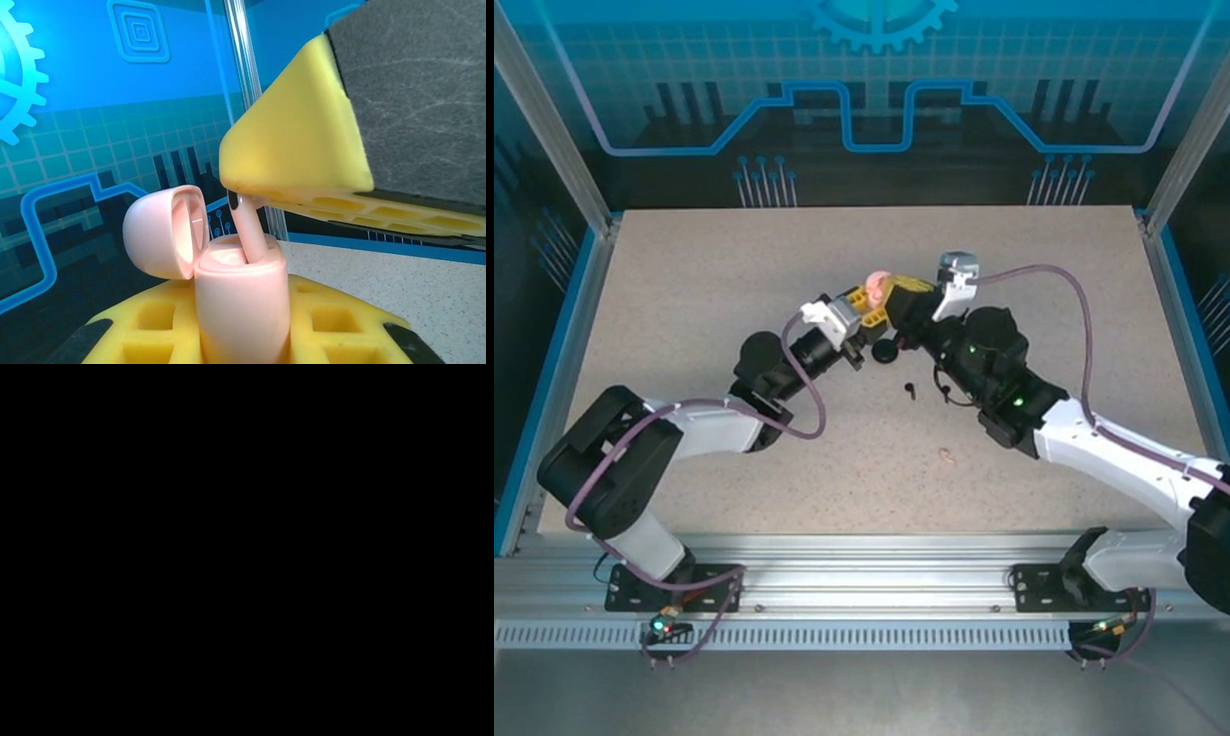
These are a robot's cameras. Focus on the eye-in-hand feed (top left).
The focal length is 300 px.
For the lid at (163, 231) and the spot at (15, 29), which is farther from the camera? The spot at (15, 29) is the more distant one.
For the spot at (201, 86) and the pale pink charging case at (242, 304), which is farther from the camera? The spot at (201, 86) is the more distant one.
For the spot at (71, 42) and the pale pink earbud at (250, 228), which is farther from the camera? The spot at (71, 42) is the more distant one.
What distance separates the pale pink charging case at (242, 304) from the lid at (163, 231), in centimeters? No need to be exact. Estimated: 2 centimeters.
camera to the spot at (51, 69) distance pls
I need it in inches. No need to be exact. Looks like 18 inches.
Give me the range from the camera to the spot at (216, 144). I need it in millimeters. The depth is 715 millimeters.
